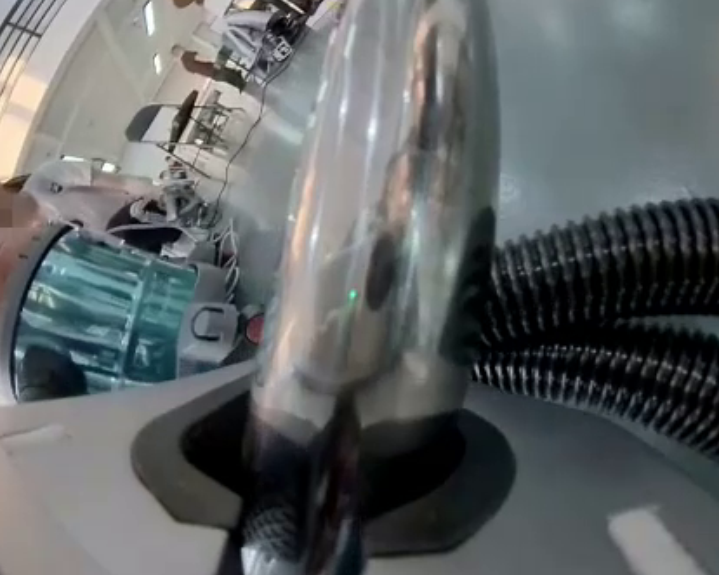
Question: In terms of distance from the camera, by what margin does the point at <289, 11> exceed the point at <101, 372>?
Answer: 623 mm

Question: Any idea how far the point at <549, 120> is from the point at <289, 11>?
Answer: 1566 mm

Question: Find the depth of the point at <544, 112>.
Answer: 139 mm

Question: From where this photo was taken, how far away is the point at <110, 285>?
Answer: 268 mm

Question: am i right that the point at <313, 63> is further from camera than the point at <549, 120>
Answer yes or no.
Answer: yes

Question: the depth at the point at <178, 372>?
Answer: 306 mm

